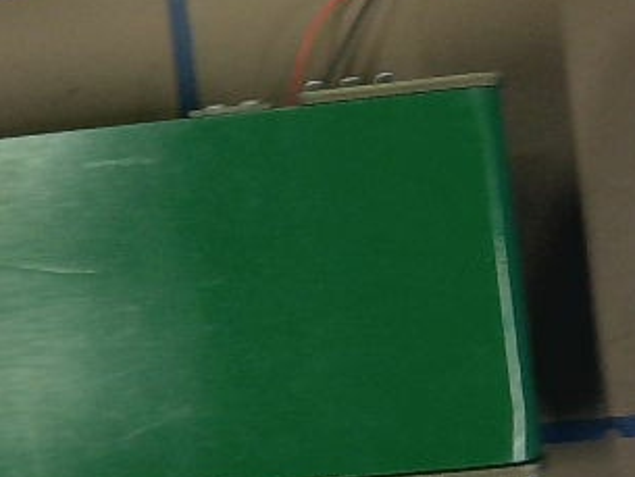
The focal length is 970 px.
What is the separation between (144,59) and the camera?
0.46 meters

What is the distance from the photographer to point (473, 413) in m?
0.38

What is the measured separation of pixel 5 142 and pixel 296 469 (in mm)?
177

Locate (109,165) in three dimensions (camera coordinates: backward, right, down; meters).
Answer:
(-0.392, -0.084, -0.029)

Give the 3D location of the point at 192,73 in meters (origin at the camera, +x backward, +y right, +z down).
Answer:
(-0.458, -0.059, -0.078)

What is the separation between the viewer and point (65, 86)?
0.46 meters

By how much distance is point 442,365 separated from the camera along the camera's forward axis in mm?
384

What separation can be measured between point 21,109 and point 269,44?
0.405 ft

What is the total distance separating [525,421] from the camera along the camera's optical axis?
382mm

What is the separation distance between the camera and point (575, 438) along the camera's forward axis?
44.9 centimetres

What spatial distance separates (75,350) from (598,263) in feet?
0.77

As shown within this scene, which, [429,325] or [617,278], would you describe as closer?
[429,325]

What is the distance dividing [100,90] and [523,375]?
9.32 inches

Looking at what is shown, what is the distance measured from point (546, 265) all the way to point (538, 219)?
0.02 metres

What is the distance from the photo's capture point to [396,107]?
38.0 cm

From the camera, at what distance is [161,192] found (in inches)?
15.39

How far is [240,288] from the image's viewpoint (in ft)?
1.28

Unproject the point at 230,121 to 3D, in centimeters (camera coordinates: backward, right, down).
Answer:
(-38.6, -3.5, -4.7)

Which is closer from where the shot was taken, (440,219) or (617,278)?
(440,219)

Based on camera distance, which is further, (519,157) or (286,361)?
(519,157)

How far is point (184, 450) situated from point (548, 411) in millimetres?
170
